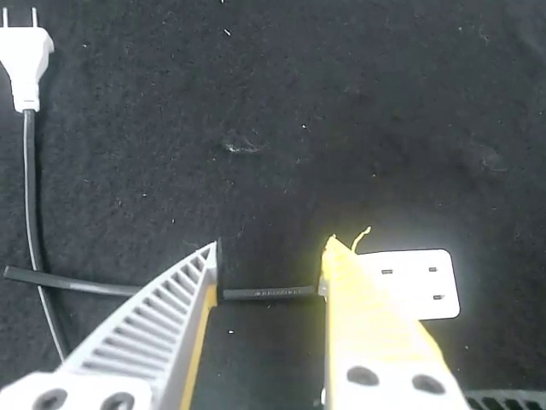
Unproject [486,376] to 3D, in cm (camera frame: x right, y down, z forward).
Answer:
(10.1, 8.0, 17.6)

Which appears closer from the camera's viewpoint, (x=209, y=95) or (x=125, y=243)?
(x=125, y=243)

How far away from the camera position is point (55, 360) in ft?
0.51

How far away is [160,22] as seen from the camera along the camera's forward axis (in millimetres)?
206

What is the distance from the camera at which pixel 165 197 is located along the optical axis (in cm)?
17.8

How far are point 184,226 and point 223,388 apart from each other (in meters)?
0.07

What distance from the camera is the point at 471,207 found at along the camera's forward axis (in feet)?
0.66

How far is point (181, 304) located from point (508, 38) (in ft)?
0.83

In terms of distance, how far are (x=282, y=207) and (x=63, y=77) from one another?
4.85 inches

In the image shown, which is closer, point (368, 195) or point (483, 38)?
point (368, 195)

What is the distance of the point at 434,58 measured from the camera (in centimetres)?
22.4

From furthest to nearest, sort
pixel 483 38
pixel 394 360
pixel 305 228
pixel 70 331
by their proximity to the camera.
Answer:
pixel 483 38, pixel 305 228, pixel 70 331, pixel 394 360

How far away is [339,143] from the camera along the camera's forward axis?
0.20 m

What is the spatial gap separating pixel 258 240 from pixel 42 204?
0.314ft

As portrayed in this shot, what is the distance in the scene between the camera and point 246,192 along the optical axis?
0.18m

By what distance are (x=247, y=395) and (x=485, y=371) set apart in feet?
0.36

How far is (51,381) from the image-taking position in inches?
2.68

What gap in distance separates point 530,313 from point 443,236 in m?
0.05

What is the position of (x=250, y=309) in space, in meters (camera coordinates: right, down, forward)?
(-0.006, 0.048, 0.170)

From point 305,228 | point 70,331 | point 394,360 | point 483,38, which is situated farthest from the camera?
point 483,38

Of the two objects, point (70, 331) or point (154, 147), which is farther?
point (154, 147)

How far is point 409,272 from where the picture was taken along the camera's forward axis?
0.17 m

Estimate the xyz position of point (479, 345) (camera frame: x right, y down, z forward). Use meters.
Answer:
(0.100, 0.067, 0.180)
